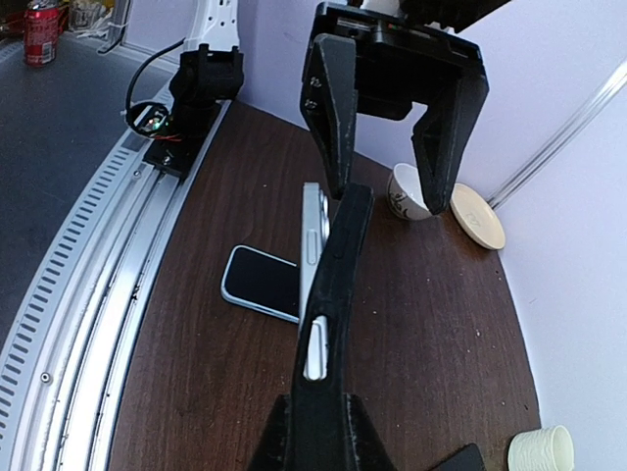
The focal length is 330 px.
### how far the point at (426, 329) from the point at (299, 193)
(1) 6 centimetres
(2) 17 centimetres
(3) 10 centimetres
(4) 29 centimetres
4

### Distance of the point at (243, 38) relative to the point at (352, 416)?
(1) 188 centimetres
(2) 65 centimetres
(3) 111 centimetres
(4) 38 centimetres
2

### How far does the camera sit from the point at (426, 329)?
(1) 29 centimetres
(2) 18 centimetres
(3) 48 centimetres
3

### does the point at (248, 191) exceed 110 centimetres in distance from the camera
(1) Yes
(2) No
2

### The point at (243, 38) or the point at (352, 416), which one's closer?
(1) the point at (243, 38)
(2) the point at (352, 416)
2

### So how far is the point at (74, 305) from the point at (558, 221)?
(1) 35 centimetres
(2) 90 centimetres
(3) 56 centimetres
2

